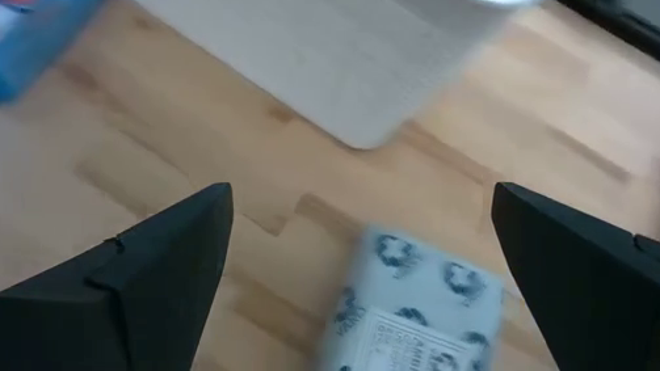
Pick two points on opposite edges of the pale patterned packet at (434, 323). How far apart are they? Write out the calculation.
Real size: about 10.7 cm
Opposite edges: (341, 296), (496, 342)
Size in pixels = sqrt((496 - 341)^2 + (342 - 296)^2) = 162 px
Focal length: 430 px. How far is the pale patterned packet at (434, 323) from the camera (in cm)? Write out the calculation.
Depth = focal length * real size / size in pixels = 430 * 10.7 / 162 = 28.4 cm
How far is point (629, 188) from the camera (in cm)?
38.3
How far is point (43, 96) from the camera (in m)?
0.332
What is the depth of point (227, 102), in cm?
35.4
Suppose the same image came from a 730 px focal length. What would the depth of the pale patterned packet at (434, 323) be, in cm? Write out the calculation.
Depth = focal length * real size / size in pixels = 730 * 10.7 / 162 = 48.2 cm
